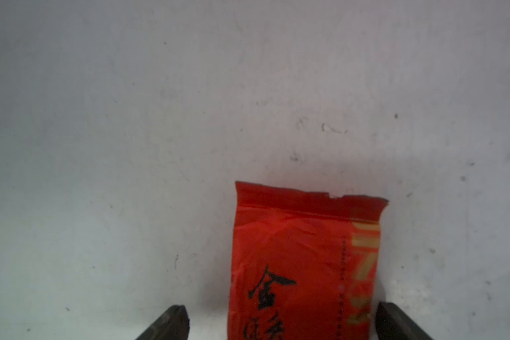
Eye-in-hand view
Q: Robot, how far are your fingertips from the flat end seal at (x=307, y=200)? Measure in cm. Roughly is fine. Number only.
A: 5
